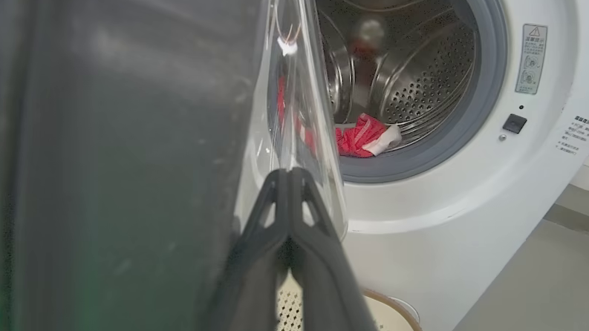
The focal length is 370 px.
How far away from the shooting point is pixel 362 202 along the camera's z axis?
0.561 metres

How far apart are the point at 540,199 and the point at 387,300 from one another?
271mm

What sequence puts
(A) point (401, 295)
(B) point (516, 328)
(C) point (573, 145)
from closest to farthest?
1. (C) point (573, 145)
2. (A) point (401, 295)
3. (B) point (516, 328)

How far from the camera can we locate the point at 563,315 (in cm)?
88.8

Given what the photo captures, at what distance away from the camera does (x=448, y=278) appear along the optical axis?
1.892ft

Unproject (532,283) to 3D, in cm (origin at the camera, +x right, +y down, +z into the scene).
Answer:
(60.4, 30.0, 95.4)

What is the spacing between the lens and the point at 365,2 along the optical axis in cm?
64.6

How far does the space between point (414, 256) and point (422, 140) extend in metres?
0.179

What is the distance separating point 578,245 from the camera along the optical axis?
3.829 feet

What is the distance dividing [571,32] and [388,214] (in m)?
0.328

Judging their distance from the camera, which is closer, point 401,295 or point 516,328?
point 401,295

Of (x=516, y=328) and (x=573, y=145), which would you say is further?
(x=516, y=328)

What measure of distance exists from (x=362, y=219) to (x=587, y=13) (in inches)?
15.02

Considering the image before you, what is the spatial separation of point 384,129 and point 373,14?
0.246m

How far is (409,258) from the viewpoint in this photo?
572mm

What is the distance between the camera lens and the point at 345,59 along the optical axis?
71.2 cm

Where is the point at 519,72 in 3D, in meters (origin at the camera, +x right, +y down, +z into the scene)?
(0.272, -0.111, 0.425)

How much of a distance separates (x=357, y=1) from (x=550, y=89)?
363mm

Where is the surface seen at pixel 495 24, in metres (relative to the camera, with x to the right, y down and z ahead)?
(0.233, -0.163, 0.402)

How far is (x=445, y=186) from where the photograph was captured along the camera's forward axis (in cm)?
51.9

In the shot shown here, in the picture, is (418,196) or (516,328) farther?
(516,328)

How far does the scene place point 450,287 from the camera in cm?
58.4

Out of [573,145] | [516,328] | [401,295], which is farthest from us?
[516,328]
